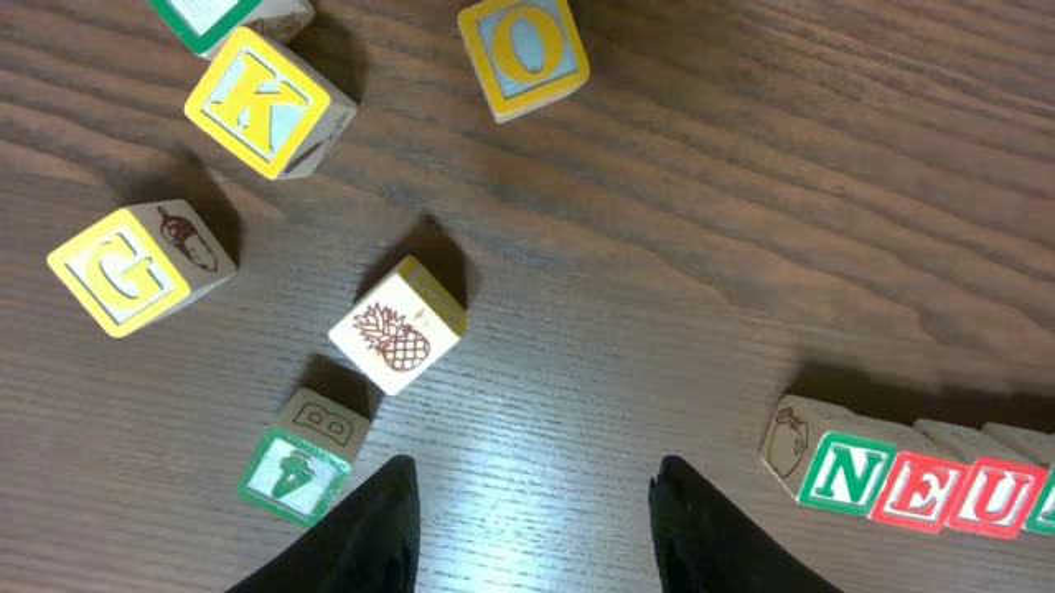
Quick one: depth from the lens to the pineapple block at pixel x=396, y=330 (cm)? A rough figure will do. roughly 16 centimetres
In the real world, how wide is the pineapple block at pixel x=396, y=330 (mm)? roughly 38 millimetres
